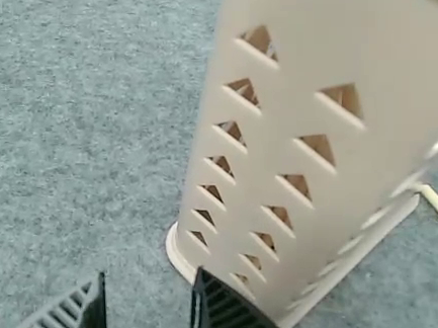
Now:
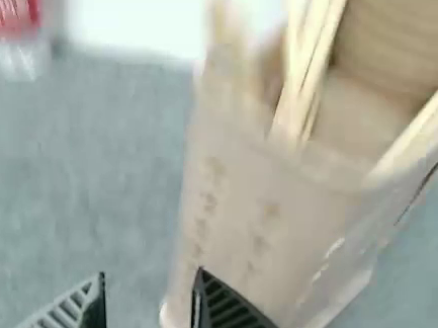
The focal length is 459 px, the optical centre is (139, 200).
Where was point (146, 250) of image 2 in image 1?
[149, 169]
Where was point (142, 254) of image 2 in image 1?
[144, 173]
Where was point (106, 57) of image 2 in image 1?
out of view
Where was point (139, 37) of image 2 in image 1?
out of view
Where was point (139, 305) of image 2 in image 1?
[141, 231]
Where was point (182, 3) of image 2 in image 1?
out of view
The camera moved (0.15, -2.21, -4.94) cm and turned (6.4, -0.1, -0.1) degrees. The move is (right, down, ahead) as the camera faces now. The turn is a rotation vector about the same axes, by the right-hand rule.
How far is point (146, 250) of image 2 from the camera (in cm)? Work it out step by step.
In image 1: (149, 169)
Lens distortion: small
Corrected for the turn = (149, 169) rotated by (-6.4, 0.1, 0.1) degrees = (150, 220)
Shift in y = 220 - 250 = -30 px
Pixels from centre = 220 - 200 = 20 px
Depth = (focal length × move down - pixels from centre × move ahead) / shift = (459 × (-2.21) - 20 × (-4.94)) / (-30) = (-1014.39 - (-98.8)) / (-30) = -915.59 / (-30) = 30.5 cm
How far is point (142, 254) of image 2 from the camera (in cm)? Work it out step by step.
In image 1: (144, 173)
Lens distortion: small
Corrected for the turn = (144, 173) rotated by (-6.4, 0.1, 0.1) degrees = (145, 224)
Shift in y = 224 - 254 = -30 px
Pixels from centre = 224 - 200 = 24 px
Depth = (focal length × move down - pixels from centre × move ahead) / shift = (459 × (-2.21) - 24 × (-4.94)) / (-30) = (-1014.39 - (-118.56)) / (-30) = -895.83 / (-30) = 29.9 cm
